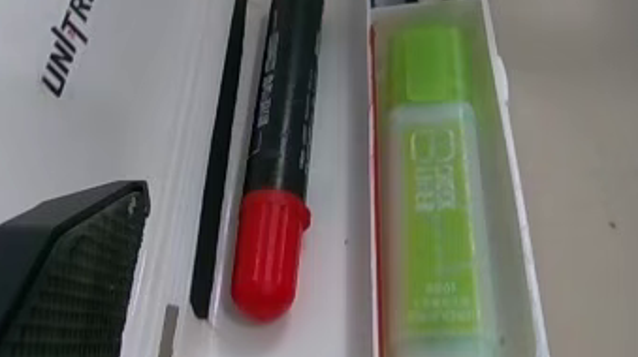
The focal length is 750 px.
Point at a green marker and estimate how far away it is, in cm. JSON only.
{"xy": [441, 337], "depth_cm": 17.1}
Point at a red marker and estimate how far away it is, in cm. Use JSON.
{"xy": [273, 217], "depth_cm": 19.7}
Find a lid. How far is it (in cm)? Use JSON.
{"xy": [23, 57], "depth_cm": 17.3}
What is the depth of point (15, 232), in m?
0.075
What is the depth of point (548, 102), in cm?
22.6
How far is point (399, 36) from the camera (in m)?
0.235
